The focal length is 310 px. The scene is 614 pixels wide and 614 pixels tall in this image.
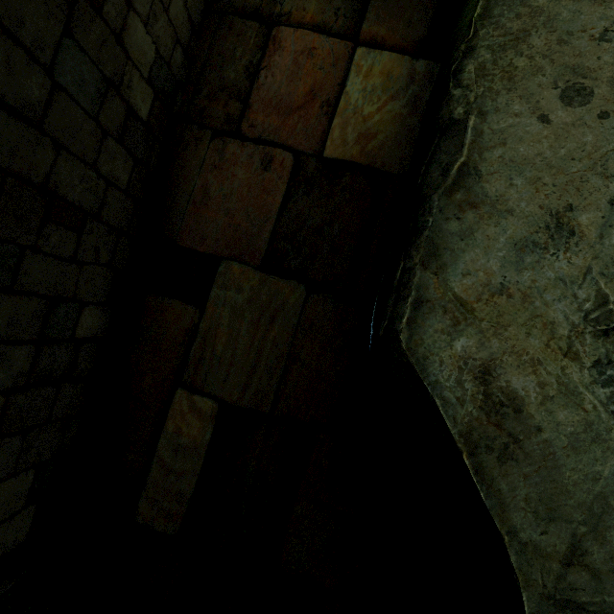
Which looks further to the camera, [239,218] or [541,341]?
[239,218]

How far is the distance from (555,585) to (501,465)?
71 cm

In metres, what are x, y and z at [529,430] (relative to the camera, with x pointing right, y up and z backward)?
(1.33, -0.74, -1.83)

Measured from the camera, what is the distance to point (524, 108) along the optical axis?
2.06m

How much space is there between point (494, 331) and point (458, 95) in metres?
1.69

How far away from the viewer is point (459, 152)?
2.09 m

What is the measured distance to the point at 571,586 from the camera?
1762 millimetres

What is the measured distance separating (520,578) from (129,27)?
171 inches

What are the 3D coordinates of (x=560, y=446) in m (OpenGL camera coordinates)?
(1.49, -0.82, -1.80)

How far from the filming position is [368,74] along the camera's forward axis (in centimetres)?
284

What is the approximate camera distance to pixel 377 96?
9.23 ft

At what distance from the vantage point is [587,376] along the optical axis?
5.91ft

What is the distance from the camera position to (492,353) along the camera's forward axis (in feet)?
6.29

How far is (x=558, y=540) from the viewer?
1.78 m

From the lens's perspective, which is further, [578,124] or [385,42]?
[385,42]

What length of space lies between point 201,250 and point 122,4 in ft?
5.56

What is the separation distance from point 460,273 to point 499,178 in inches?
26.4

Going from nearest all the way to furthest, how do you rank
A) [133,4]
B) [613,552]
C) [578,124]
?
[613,552]
[578,124]
[133,4]

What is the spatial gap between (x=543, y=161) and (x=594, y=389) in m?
1.44

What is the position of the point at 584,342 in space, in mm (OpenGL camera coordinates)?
(1649, -208, -1822)

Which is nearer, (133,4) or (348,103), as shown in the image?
(133,4)

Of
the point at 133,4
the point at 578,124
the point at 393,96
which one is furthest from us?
the point at 393,96

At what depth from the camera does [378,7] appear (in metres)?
2.89
